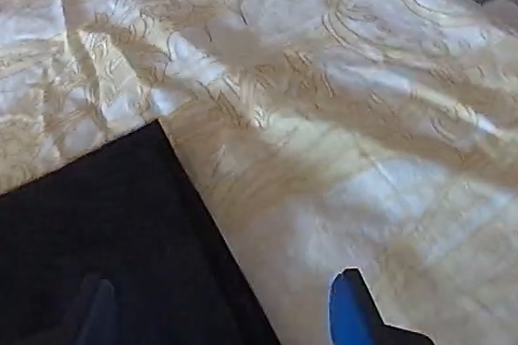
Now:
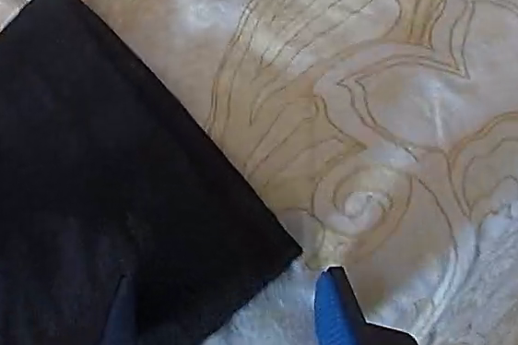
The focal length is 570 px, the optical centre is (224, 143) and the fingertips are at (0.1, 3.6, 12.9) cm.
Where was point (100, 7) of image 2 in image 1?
[200, 180]
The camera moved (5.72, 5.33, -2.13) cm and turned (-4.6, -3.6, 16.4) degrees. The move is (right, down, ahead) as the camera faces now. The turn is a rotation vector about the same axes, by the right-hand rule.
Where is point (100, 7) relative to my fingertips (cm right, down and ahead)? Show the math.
Match in image 1: (200, 180)
Lens distortion: small
Corrected for the turn = (200, 180) rotated by (4.6, 3.6, -16.4) degrees = (240, 135)
Parallax in x = 240 - 100 = 140 px
Pixels from centre = 240 - 224 = 16 px
Depth = (focal length × move right - pixels from centre × move ahead) / parallax = (570 × 5.72 - 16 × (-2.13)) / 140 = (3260.4 - (-34.08)) / 140 = 3294.48 / 140 = 23.5 cm
Right of the camera ≈ -5.3 cm
Down from the camera ≈ -5.8 cm
Offset = (right, down, depth) - fingertips = (-5.3, -5.8, 23.5) - (0.1, 3.6, 12.9) = (-5.4, -9.4, 10.6) cm
Between the fingers? no
